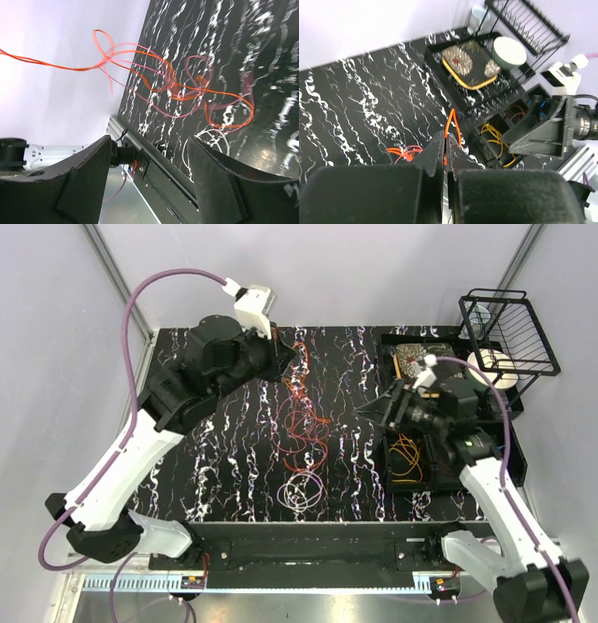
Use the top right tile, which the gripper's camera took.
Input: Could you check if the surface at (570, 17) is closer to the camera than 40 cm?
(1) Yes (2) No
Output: 2
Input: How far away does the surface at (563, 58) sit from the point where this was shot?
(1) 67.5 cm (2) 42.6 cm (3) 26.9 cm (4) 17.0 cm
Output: 1
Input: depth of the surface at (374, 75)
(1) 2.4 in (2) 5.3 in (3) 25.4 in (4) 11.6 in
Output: 3
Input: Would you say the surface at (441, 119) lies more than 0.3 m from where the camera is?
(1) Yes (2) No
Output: 1
